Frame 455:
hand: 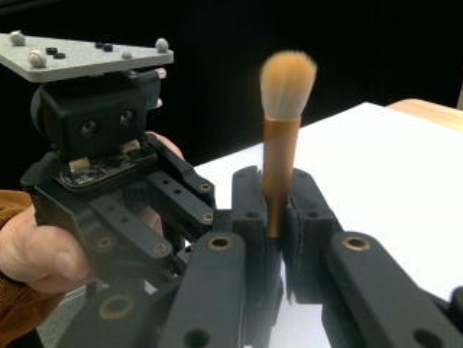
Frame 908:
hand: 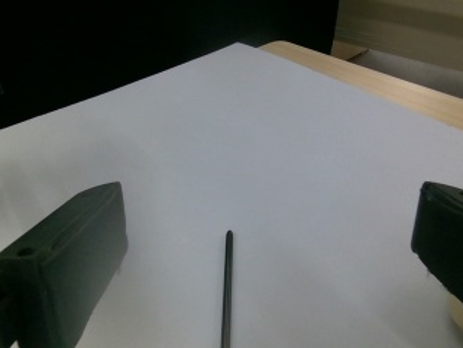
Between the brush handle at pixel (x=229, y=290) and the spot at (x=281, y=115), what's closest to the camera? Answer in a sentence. I'd say the brush handle at pixel (x=229, y=290).
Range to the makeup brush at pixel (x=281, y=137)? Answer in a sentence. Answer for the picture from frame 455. That's 8.0 cm.
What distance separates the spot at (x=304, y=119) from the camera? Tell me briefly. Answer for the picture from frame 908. Looks like 37.3 cm.
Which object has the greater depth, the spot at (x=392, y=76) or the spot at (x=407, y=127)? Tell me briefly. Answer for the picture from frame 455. Looks like the spot at (x=392, y=76).
